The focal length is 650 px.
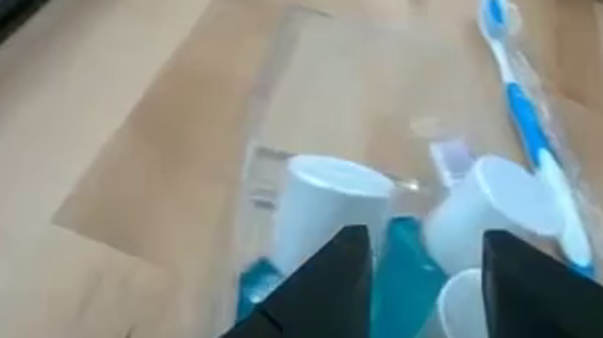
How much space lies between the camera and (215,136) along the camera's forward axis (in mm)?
245

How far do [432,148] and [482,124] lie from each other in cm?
3.8

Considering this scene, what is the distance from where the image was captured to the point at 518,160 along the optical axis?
28.9 centimetres

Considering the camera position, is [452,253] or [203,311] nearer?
[452,253]

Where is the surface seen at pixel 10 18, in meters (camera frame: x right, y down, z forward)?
(-0.106, -0.055, 0.246)

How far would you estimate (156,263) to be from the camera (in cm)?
20.4

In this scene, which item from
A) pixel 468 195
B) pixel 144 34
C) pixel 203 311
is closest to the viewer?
pixel 468 195

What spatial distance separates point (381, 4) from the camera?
34.0 cm

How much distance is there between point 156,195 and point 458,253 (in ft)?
0.429

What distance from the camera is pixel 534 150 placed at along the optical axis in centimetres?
28.9

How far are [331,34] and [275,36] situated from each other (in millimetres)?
30

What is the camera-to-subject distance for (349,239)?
0.330 feet

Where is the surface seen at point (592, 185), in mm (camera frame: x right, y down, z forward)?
(139, 8, 295)

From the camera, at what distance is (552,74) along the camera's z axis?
1.147ft

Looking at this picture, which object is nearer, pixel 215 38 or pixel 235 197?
pixel 235 197

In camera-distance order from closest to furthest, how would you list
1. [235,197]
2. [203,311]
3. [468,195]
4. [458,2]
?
[468,195] < [203,311] < [235,197] < [458,2]

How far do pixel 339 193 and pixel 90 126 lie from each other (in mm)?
148

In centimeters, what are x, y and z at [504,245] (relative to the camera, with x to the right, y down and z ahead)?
(3.1, 1.2, 9.6)

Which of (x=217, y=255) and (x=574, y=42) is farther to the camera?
(x=574, y=42)

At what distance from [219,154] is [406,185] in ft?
0.246

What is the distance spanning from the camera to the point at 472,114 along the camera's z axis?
30.3 cm

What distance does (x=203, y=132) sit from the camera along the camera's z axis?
24.4cm

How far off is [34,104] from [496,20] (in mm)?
232
